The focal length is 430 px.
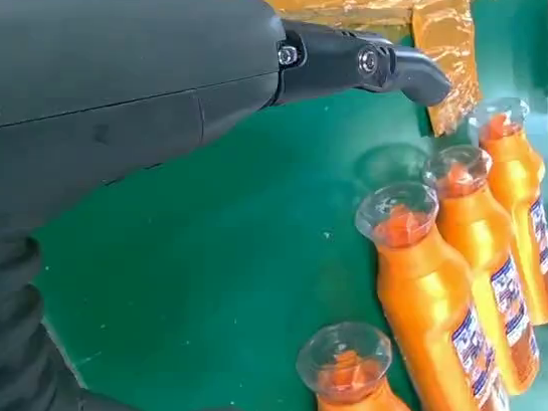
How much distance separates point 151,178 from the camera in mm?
203

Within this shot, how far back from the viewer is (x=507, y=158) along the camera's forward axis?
1.366 feet

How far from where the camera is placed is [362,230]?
31.4 centimetres

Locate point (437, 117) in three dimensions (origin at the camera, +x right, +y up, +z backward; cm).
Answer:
(15.5, 8.4, -38.9)

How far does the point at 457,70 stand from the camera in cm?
40.8

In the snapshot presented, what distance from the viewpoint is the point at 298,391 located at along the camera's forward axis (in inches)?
11.70

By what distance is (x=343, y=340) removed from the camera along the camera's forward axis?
291 millimetres

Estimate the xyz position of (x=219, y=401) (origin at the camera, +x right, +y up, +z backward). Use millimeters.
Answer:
(-29, -109, -246)

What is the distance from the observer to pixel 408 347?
334 millimetres

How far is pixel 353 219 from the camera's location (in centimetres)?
32.2

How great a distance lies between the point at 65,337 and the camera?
18.4 centimetres

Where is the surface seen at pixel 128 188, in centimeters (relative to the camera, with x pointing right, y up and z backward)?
(-6.2, 0.8, -19.6)
